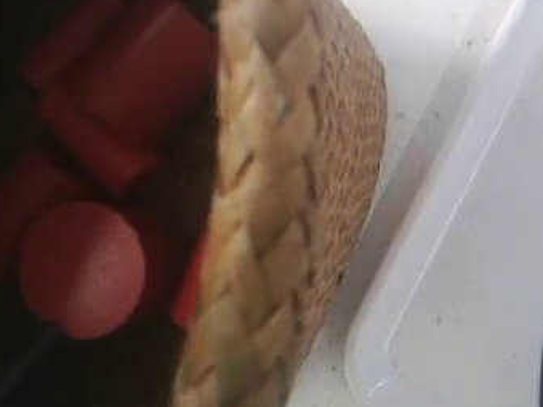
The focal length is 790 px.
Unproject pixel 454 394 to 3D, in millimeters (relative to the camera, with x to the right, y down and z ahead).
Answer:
(74, 78, 319)

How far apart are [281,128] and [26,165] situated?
0.891 ft

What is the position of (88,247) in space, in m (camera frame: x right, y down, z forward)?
(-0.072, 0.017, 0.314)

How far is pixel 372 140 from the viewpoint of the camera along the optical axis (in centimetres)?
28.0

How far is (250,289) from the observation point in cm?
9.2

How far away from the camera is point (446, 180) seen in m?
0.328

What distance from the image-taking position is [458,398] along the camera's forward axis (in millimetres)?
318

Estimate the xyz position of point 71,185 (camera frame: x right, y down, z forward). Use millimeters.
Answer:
(-84, -8, 336)

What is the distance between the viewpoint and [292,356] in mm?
96

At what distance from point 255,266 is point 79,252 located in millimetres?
236

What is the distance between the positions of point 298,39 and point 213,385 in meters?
0.042

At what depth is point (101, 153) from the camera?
0.332 meters

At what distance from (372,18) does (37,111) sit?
15.2 centimetres

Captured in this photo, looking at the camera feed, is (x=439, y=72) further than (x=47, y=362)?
Yes

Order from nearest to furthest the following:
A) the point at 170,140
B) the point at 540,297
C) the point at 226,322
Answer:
1. the point at 226,322
2. the point at 540,297
3. the point at 170,140

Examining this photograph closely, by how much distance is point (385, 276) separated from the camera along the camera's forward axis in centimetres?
33.2

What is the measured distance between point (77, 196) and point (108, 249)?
3.5 centimetres

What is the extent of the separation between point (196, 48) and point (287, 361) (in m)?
0.258

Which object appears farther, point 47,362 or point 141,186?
point 141,186

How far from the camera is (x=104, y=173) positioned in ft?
1.091

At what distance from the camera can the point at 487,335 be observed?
318 millimetres

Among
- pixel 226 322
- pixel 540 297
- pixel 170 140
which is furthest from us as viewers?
pixel 170 140

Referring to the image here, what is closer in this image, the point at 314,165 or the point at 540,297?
the point at 314,165
